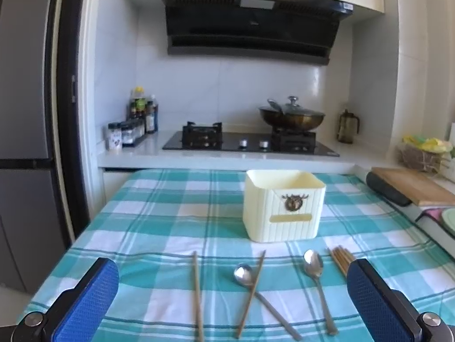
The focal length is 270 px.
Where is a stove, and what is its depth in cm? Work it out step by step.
Pixel: (196, 137)
Opposite edges: (173, 135), (317, 141)
Apparent size = √((317 - 173)² + (141 - 135)²) = 144 px
Actual size ≈ 69.6 cm
Distance = focal length × actual size / apparent size = 270 × 69.6 / 144 = 130.5 cm
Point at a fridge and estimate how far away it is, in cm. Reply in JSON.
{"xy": [3, 184], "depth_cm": 91.4}
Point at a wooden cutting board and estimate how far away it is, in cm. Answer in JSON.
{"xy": [420, 188], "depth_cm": 70.8}
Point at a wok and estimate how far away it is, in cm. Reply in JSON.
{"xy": [289, 117], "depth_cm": 112.9}
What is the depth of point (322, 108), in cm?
150.5
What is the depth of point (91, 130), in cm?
89.6
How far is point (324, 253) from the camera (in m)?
0.533
